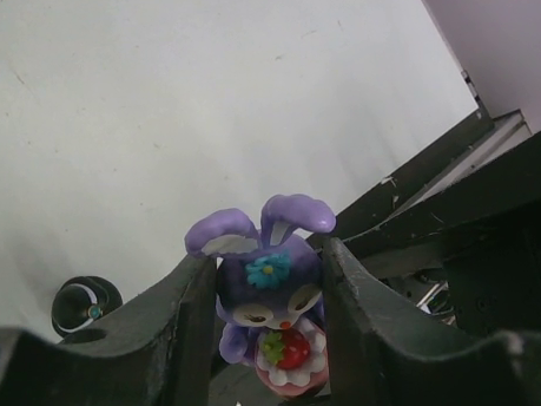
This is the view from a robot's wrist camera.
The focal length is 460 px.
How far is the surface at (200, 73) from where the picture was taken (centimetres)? About 41.1 centimetres
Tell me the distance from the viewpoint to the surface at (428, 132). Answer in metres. About 0.550 metres
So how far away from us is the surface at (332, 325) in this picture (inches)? About 4.5 inches
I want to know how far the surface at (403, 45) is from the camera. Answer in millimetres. About 562 millimetres
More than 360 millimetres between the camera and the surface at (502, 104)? Yep
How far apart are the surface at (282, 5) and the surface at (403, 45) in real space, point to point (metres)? About 0.175 metres
